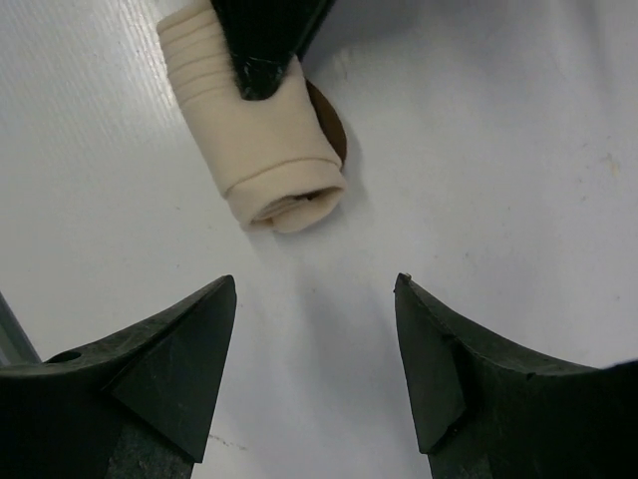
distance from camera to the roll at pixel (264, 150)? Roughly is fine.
16 centimetres.
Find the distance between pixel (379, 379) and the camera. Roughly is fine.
23 centimetres.
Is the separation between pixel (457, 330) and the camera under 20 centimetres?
Yep.
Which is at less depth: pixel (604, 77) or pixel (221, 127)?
Pixel (221, 127).
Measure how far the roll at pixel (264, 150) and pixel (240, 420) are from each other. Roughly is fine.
17 centimetres.
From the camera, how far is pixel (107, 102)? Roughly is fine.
20 centimetres.
